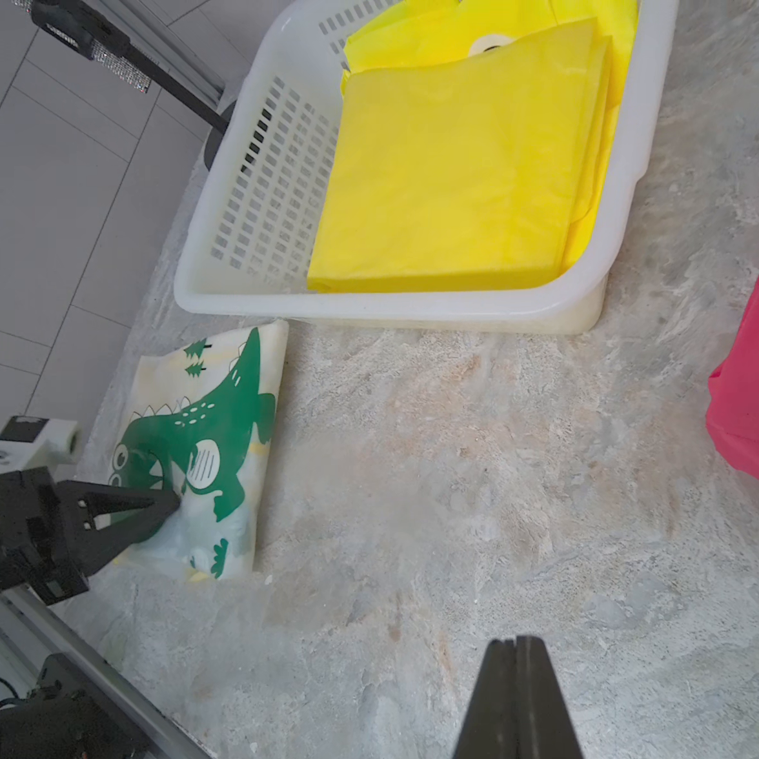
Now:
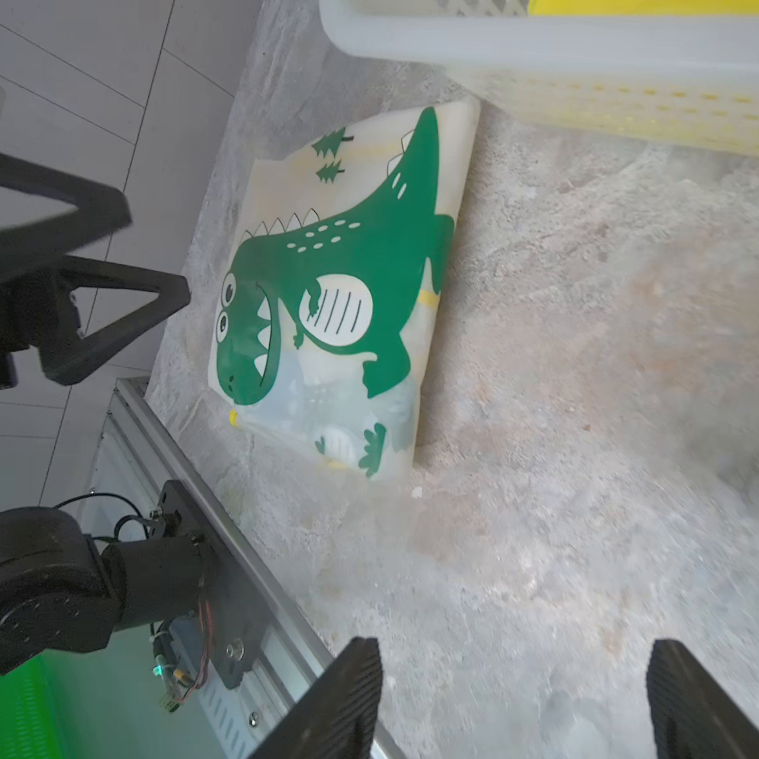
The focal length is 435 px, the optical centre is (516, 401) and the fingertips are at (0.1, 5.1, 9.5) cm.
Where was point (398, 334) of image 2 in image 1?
[235, 475]
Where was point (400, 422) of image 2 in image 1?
[238, 535]
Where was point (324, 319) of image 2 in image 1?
[196, 471]
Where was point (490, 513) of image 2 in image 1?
[318, 574]
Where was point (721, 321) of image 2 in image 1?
[427, 413]
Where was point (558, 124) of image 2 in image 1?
[338, 324]
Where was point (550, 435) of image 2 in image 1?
[349, 507]
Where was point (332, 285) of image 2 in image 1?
[202, 447]
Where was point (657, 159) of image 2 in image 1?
[390, 335]
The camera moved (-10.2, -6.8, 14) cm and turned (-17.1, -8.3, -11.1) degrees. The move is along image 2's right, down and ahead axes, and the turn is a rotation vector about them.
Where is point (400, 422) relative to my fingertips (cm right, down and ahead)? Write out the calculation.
Match in image 1: (238, 535)
Lens distortion: small, but non-square pixels can throw off triangulation
Depth: about 25.4 cm
Right of the camera = (x - centre x) * depth / focal length = (400 - 516) * 25.4 / 435 = -6.8 cm
Down from the camera = (y - centre y) * depth / focal length = (422 - 401) * 25.4 / 435 = 1.2 cm
Offset = (right, down, depth) - fingertips = (-6.8, 1.2, 25.4) - (0.1, 5.1, 9.5) = (-6.9, -3.9, 15.9) cm
Is that point where the fingertips would close? no
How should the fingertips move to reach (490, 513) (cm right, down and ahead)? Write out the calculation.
Match in image 1: (318, 574)
Lens distortion: small, but non-square pixels can throw off triangulation
Depth: about 24.7 cm
Right of the camera: about -1.5 cm
Down from the camera: about 5.9 cm
Offset = (right, down, depth) - fingertips = (-1.5, 5.9, 24.7) - (0.1, 5.1, 9.5) = (-1.6, 0.8, 15.2) cm
Is that point where the fingertips would close? no
